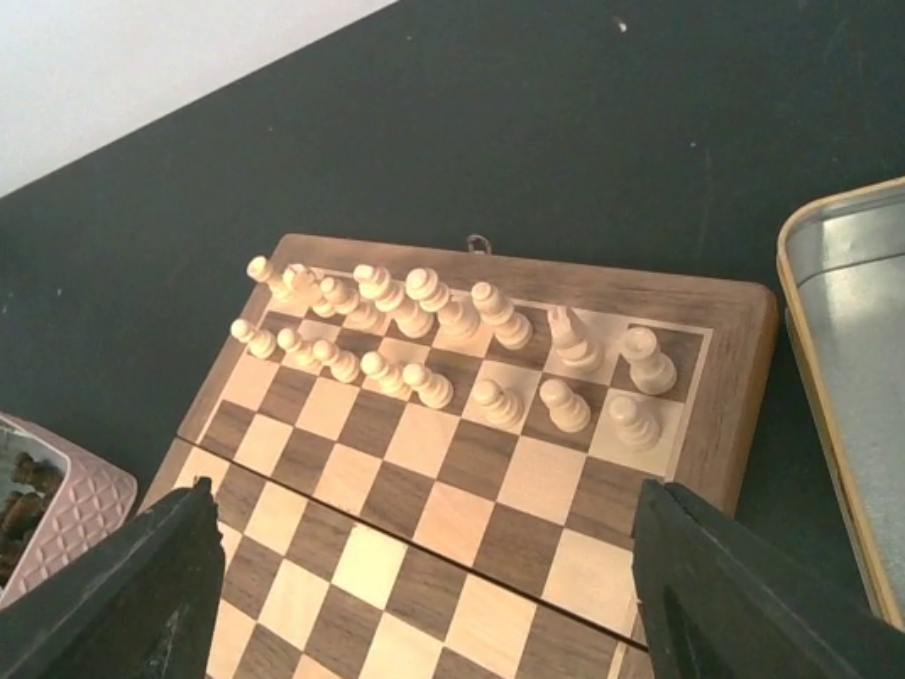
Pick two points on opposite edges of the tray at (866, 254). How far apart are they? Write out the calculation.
Real span ≈ 13.4 cm
Opposite edges: (866, 188), (866, 591)
Span in pixels = 591 − 188 = 403 px
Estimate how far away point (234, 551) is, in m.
0.33
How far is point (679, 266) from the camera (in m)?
0.31
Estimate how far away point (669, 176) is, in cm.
33.7
